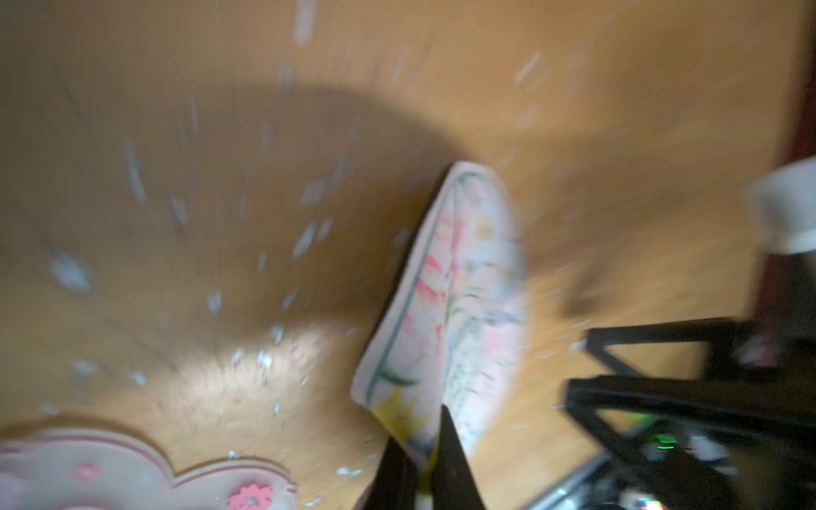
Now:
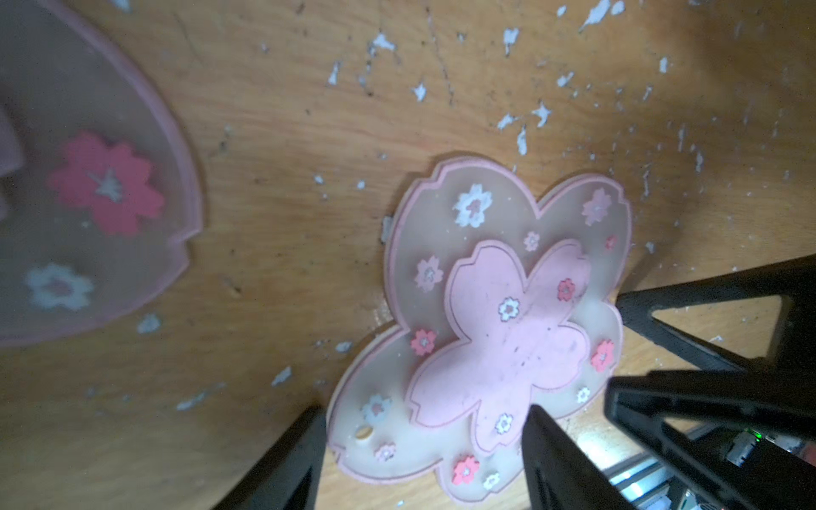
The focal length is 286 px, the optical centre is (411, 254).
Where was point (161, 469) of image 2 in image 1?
out of view
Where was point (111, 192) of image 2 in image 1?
out of view
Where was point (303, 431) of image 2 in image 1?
on the gripper
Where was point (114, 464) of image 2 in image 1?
out of view
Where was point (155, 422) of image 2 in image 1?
out of view
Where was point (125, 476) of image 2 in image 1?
out of view
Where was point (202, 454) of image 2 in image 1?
out of view
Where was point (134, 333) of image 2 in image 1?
out of view
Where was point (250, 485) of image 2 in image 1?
on the gripper
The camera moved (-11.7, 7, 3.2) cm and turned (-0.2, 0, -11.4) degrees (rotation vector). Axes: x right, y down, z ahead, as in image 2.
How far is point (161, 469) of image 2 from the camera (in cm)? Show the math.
Match in image 1: out of view, so can't triangulate
Depth by eye ≈ 8.2 cm
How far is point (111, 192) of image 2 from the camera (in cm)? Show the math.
Match in image 1: out of view, so can't triangulate
Depth by eye ≈ 6.2 cm
